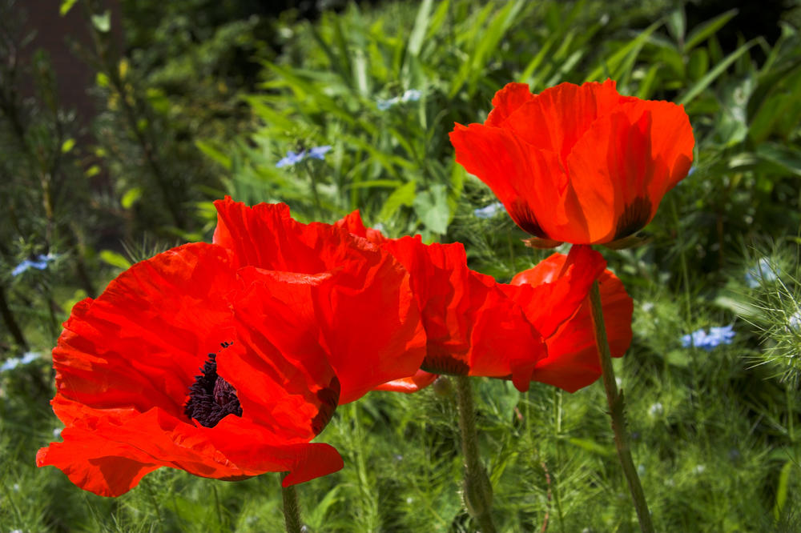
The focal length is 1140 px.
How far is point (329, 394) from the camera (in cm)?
34.9
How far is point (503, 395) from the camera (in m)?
0.589
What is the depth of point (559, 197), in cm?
37.0
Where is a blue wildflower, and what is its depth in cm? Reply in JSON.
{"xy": [303, 155], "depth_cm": 65.1}
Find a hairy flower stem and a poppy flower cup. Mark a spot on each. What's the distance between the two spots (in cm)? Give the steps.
Hairy flower stem: at (618, 414), depth ~ 38.7 cm
Poppy flower cup: at (229, 355), depth ~ 33.2 cm
Difference across the image ~ 12.6 cm
Depth difference = 38.7 - 33.2 = 5.5 cm
Distance = sqrt(difference across the image**2 + depth difference**2) = sqrt(12.6**2 + 5.5**2) = 13.7 cm
